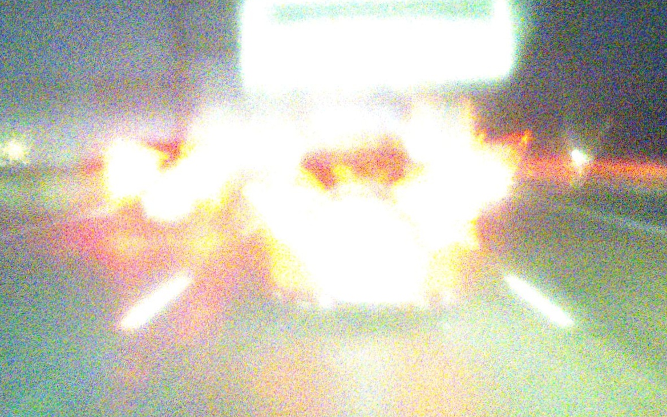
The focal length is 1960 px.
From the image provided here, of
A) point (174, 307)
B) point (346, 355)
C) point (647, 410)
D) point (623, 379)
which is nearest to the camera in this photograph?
point (647, 410)

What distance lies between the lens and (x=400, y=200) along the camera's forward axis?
592 inches

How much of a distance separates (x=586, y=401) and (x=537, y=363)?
3.45 feet

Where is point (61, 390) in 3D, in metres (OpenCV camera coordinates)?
(-1.66, 1.11, 11.99)

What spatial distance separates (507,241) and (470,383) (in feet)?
9.02

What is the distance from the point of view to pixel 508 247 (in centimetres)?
1506

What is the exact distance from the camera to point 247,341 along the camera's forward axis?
1506cm

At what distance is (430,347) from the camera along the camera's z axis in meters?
14.8

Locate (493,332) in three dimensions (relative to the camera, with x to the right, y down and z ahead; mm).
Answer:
(1212, 935, 14884)

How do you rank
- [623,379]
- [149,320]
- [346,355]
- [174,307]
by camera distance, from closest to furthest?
[623,379] < [346,355] < [149,320] < [174,307]

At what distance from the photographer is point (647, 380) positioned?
1278cm

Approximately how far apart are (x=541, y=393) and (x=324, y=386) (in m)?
1.37

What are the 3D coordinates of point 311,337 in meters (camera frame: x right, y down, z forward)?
(-0.16, 0.98, 14.95)

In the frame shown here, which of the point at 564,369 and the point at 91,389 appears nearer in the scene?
the point at 91,389

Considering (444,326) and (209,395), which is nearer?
(209,395)

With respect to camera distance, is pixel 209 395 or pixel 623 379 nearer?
pixel 209 395

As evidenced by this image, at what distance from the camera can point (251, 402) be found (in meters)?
11.6

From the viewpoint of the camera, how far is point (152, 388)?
12.2 m

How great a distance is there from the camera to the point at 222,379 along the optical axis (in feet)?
42.1

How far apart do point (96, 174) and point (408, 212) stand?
18262mm

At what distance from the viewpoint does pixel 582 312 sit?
57.7ft

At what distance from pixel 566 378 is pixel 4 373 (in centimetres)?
380

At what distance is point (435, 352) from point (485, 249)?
2.92 feet
